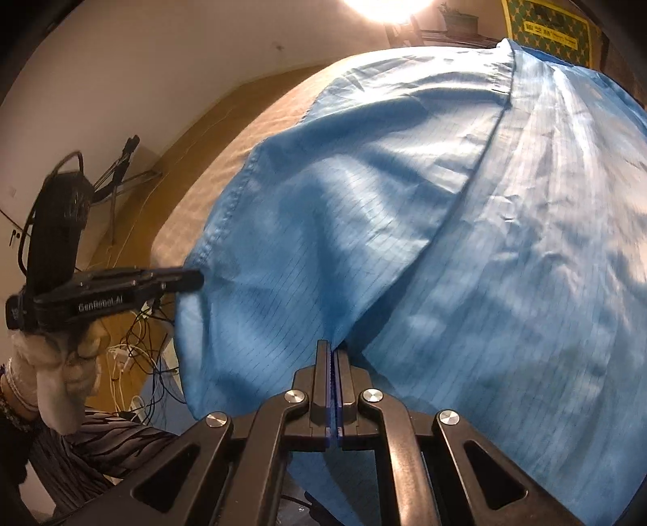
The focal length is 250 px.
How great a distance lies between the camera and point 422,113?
0.554 ft

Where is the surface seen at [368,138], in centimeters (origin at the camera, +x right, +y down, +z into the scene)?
(3.6, -11.6, 17.9)

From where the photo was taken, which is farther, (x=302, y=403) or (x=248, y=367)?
(x=248, y=367)

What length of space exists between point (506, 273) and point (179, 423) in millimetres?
803

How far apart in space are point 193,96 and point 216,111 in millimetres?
345

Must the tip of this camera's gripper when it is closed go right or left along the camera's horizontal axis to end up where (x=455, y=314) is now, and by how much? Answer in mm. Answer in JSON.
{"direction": "right", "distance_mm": 60}

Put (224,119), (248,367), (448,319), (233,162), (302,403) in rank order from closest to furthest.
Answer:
(302,403) → (448,319) → (248,367) → (233,162) → (224,119)

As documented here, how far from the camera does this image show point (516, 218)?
11.0cm

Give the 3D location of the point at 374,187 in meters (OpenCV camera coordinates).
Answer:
(0.032, -0.061, 0.155)

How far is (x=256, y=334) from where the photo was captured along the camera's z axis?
149mm

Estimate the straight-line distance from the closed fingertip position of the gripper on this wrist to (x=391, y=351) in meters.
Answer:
0.035

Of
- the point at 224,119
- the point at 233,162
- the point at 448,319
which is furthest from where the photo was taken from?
the point at 224,119

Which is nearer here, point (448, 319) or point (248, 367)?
point (448, 319)

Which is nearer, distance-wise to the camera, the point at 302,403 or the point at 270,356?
the point at 302,403

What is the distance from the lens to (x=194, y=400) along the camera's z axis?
14.7 cm

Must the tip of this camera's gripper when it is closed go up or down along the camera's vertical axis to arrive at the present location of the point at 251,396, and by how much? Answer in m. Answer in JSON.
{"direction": "down", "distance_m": 0.030}

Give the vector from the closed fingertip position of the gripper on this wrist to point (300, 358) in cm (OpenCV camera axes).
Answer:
(-1.5, 0.6, 0.3)

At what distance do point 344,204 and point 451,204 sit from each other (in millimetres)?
67

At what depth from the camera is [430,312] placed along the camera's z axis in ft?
0.364

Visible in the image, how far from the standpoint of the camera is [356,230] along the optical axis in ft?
0.470

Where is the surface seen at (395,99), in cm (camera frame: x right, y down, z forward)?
(6.2, -16.0, 17.3)

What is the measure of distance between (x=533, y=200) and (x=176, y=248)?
345 mm

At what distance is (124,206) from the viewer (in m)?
1.686

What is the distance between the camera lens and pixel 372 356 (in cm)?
11.6

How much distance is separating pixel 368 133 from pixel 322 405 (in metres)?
0.198

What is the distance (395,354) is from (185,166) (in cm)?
180.9

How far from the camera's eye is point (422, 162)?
146 mm
